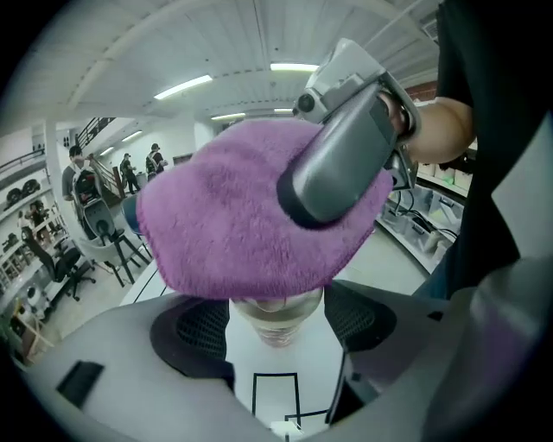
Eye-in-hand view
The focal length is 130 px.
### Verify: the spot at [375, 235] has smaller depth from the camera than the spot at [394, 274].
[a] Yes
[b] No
b

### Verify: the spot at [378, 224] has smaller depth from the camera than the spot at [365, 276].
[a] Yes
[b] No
b

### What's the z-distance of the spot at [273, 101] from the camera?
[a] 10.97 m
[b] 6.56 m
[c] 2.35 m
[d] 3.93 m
d

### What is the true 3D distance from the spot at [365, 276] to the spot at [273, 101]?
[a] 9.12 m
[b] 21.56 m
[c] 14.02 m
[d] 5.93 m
d

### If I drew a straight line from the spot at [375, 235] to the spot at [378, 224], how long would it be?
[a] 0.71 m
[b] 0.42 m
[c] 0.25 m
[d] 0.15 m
b

